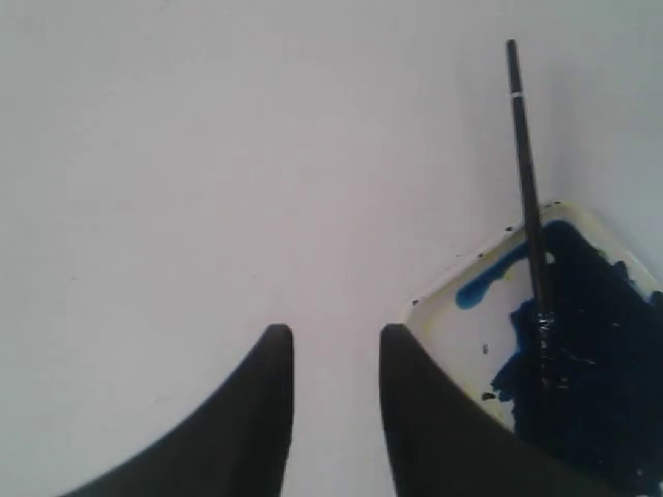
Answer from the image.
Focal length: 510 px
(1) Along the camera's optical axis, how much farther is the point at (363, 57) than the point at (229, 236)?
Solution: 0.079 meters
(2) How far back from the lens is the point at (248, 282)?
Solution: 0.393 meters
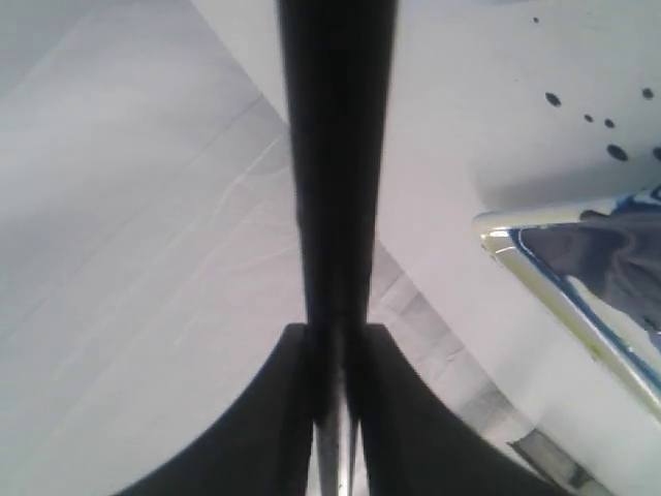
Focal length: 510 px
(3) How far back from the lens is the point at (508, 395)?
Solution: 0.962 meters
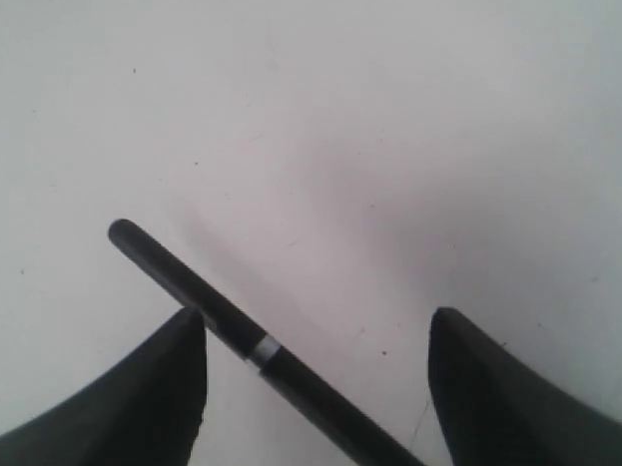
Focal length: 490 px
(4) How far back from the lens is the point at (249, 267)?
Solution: 0.178 meters
